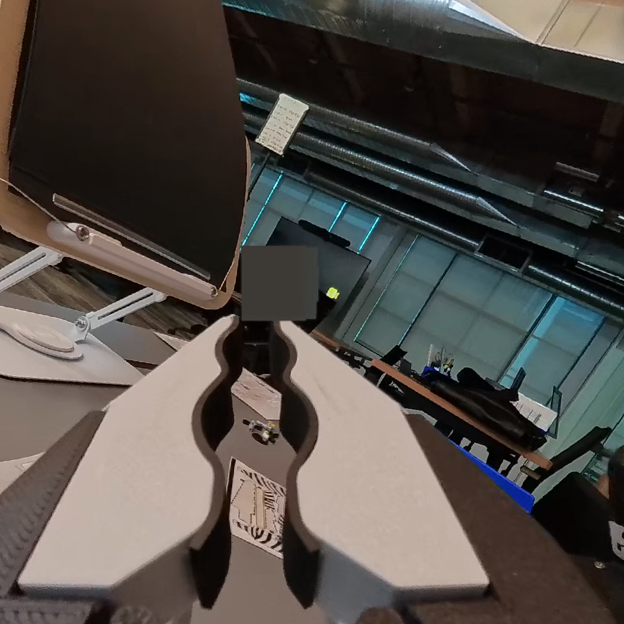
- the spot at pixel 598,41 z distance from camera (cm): 266.5
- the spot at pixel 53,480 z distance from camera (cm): 7.2
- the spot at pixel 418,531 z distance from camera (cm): 7.0
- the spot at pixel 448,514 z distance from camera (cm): 7.3
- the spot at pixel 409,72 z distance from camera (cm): 472.8
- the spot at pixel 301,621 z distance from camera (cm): 29.2
